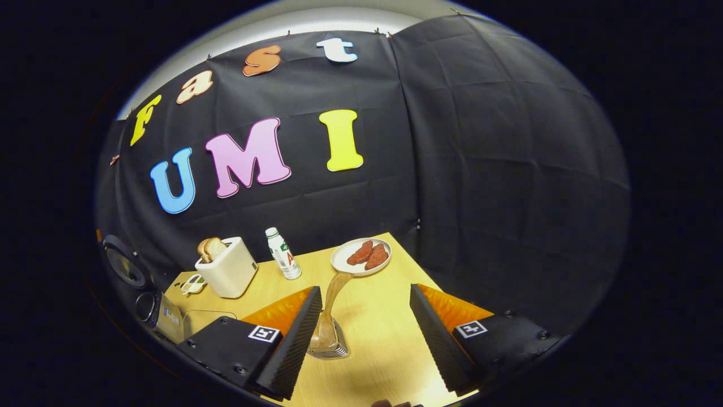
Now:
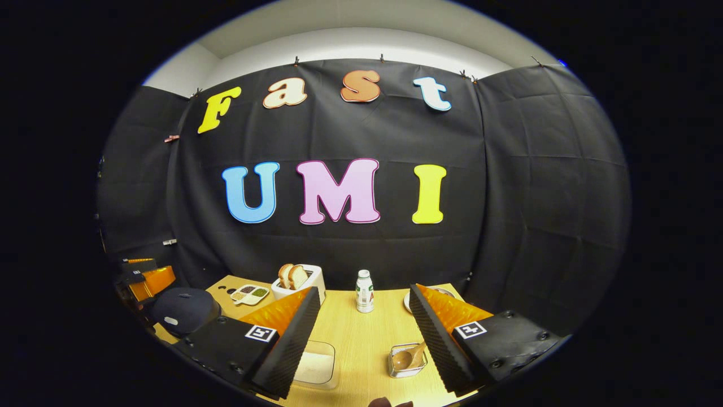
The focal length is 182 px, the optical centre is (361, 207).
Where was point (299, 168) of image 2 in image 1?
[207, 146]
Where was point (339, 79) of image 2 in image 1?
[242, 60]
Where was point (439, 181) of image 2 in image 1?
[350, 124]
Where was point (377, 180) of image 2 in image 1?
[280, 136]
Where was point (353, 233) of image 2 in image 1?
[269, 196]
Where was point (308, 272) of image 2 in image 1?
[227, 244]
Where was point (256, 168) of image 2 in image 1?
[174, 158]
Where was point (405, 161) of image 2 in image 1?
[308, 112]
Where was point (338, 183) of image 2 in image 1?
[243, 149]
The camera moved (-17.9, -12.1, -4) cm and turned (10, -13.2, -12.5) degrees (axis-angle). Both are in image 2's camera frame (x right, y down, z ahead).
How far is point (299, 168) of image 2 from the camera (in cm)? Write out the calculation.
In image 1: (207, 146)
Lens distortion: too large to triangulate
Depth ≈ 75.9 cm
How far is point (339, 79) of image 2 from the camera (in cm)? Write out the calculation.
In image 1: (242, 60)
Lens distortion: too large to triangulate
Depth ≈ 72.1 cm
